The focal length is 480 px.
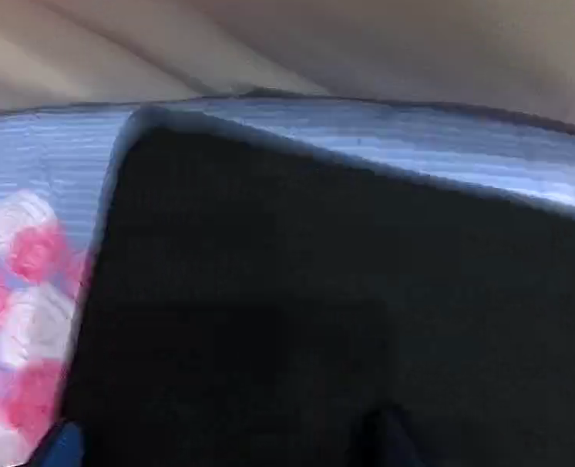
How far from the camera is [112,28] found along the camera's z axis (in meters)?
0.165

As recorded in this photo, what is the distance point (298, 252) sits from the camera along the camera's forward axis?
141 millimetres

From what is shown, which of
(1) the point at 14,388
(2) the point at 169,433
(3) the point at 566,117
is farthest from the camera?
(3) the point at 566,117

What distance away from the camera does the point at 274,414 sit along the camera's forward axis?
0.117m

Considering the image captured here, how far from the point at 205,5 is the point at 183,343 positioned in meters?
0.113

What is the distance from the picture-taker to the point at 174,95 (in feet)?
0.685

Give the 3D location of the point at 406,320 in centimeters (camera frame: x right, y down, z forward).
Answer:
(3.5, 2.4, 13.3)

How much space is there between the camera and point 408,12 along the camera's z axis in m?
0.142

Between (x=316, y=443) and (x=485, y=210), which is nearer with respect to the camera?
(x=316, y=443)

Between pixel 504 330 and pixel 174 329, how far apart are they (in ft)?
0.324

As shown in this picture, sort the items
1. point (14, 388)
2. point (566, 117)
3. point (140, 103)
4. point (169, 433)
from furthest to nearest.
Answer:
point (140, 103) → point (566, 117) → point (14, 388) → point (169, 433)

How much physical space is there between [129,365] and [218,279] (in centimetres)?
3.5

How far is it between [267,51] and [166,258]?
0.298ft

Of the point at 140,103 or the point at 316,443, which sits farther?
the point at 140,103

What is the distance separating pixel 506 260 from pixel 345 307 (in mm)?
59

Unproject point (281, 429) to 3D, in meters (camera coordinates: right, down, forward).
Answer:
(-0.001, 0.050, 0.115)

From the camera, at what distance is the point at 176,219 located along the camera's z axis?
0.146 meters

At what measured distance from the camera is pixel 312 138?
9.19 inches

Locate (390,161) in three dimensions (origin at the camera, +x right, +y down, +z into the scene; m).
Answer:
(0.051, -0.036, 0.228)

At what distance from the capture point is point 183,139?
0.162m

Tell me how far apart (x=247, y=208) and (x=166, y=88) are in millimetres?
91

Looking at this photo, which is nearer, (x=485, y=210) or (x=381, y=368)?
(x=381, y=368)

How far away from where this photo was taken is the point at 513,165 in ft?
0.761
